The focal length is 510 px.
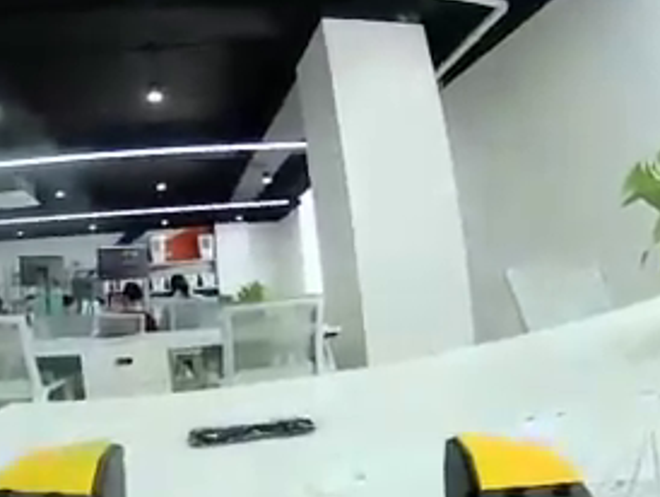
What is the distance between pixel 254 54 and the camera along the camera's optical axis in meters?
3.52

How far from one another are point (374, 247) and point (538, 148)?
1.34m

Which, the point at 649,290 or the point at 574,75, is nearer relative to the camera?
the point at 649,290

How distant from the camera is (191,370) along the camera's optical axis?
7.327 ft

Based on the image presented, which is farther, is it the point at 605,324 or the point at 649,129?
the point at 649,129

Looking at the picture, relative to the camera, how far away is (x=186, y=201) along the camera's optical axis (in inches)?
206.65

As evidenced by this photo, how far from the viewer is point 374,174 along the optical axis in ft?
9.83

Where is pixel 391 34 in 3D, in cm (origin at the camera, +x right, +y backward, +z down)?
(42.9, -313.9, -138.9)

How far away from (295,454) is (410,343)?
256.9 cm

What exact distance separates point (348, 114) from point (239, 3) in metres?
1.01

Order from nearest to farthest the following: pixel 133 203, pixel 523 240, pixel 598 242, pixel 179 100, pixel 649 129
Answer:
pixel 649 129, pixel 598 242, pixel 523 240, pixel 179 100, pixel 133 203

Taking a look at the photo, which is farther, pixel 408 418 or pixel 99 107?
pixel 99 107

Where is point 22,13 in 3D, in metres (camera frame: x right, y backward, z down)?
(-1.911, -2.533, -1.469)

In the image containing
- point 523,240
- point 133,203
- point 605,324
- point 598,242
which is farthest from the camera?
point 133,203

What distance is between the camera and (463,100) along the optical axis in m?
3.95

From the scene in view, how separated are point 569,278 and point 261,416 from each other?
1.26 metres

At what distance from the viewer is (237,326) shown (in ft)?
6.67

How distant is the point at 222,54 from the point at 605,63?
102.23 inches

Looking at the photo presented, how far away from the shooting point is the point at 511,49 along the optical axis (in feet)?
10.86

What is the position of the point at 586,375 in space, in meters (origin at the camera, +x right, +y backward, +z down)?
(0.332, -0.585, 0.165)

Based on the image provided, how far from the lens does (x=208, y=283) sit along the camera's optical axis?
16.502 feet

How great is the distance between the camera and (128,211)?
5126 millimetres

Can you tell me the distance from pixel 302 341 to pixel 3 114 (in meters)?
3.35
